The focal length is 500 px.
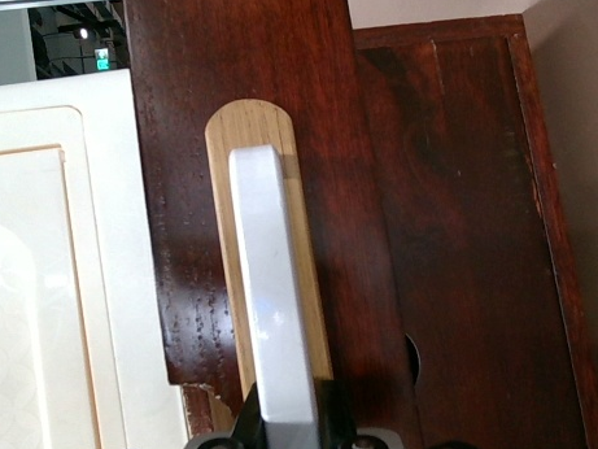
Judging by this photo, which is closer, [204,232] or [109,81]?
[204,232]

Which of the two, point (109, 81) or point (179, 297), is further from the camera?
point (109, 81)

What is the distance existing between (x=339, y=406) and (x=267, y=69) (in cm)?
11.0

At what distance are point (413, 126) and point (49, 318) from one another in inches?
7.93

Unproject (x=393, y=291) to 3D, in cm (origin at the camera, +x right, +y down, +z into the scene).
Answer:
(3.2, 2.3, 17.0)

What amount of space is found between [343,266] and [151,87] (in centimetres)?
8.8

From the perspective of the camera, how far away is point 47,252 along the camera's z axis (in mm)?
251

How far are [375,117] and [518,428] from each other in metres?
0.172

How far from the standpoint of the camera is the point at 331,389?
0.147 metres

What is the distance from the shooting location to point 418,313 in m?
0.249

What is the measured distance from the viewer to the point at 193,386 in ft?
0.574

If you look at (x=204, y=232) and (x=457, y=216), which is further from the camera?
(x=457, y=216)

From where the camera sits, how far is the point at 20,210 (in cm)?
25.2

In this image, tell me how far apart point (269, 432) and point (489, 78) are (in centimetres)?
20.7

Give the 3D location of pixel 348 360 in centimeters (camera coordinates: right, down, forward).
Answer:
(1.7, 4.5, 16.7)

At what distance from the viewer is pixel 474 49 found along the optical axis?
254 millimetres

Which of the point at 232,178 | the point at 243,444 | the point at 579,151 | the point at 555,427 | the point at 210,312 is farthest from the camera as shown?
the point at 555,427

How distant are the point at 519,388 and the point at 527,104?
0.477 ft

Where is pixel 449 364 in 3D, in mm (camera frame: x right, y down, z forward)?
(75, 70, 247)

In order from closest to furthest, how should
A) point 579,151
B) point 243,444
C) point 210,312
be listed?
point 243,444 < point 210,312 < point 579,151

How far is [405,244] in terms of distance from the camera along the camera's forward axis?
0.822 feet

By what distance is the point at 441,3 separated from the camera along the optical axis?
352mm

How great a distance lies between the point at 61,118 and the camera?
25.4 centimetres
